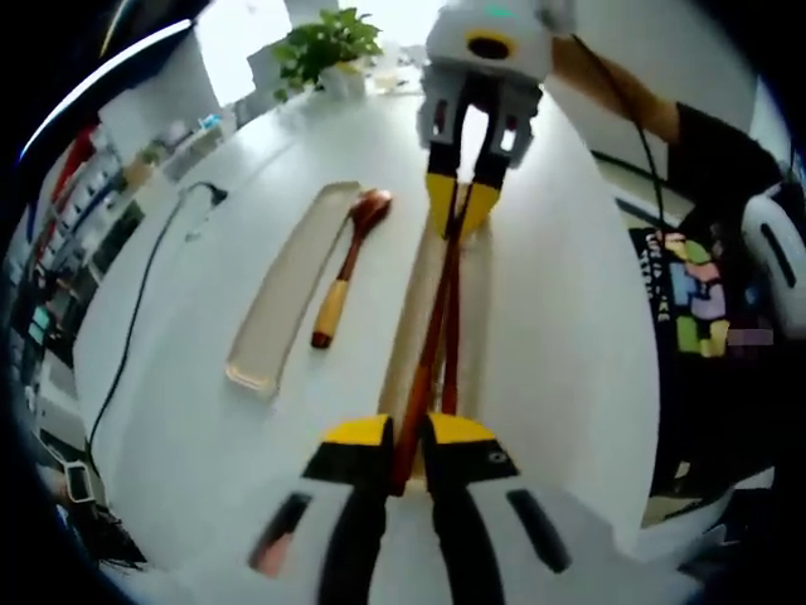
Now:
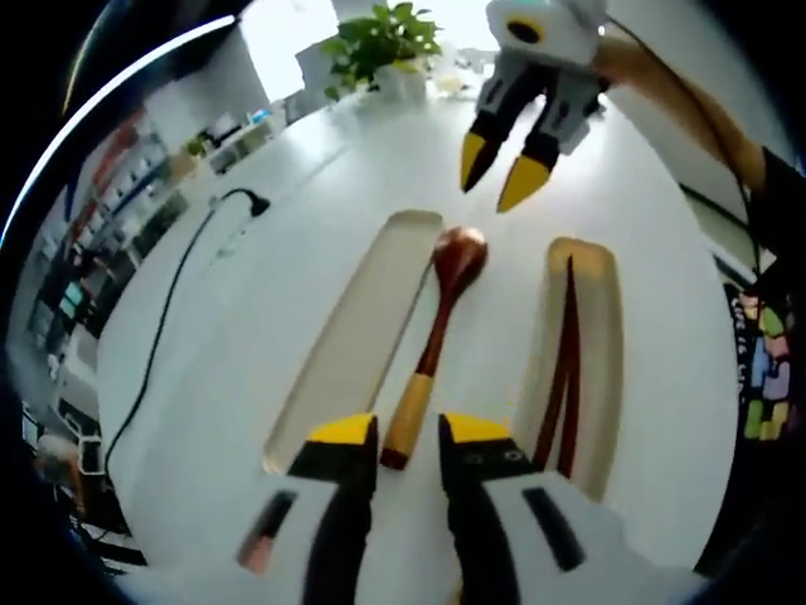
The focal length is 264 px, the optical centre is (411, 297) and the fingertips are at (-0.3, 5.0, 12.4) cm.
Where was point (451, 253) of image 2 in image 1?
[365, 208]
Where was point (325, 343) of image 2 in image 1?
[270, 283]
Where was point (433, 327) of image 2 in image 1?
[349, 252]
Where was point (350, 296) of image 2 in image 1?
[290, 246]
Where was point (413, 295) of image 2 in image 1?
[333, 241]
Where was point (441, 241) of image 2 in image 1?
[357, 200]
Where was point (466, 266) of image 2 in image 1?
[374, 213]
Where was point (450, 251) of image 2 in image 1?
[364, 206]
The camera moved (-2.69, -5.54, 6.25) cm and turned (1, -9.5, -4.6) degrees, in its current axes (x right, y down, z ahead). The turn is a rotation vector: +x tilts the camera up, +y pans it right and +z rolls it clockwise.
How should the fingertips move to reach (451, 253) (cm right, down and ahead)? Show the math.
Same point in image 1: (365, 208)
Lens distortion: too large to triangulate
Estimated depth ≈ 18.9 cm
Right of the camera = (x − centre x) × depth / focal length = (451 − 411) × 18.9 / 264 = 2.9 cm
Down from the camera = (y − centre y) × depth / focal length = (253 − 297) × 18.9 / 264 = -3.1 cm
Offset = (right, down, depth) − fingertips = (2.9, -3.1, 18.9) − (-0.3, 5.0, 12.4) = (3.2, -8.1, 6.5) cm
Is that point where the fingertips would close? no
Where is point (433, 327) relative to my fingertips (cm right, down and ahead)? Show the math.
Same point in image 1: (349, 252)
Lens distortion: small
With the camera's turn undone = (349, 252) rotated by (-1, 9.5, 4.6) degrees = (397, 255)
Parallax in y = 255 − 327 = -72 px
Pixels from centre = 255 − 297 = -42 px
Depth = (focal length × move down − pixels from centre × move ahead) / parallax = (264 × (-5.54) − (-42) × 6.25) / (-72) = (-1462.56 − (-262.5)) / (-72) = -1200.06 / (-72) = 16.7 cm
Right of the camera = (x − centre x) × depth / focal length = (433 − 411) × 16.7 / 264 = 1.4 cm
Down from the camera = (y − centre y) × depth / focal length = (327 − 297) × 16.7 / 264 = 1.9 cm
Offset = (right, down, depth) − fingertips = (1.4, 1.9, 16.7) − (-0.3, 5.0, 12.4) = (1.7, -3.1, 4.3) cm
Is that point where the fingertips would close? no
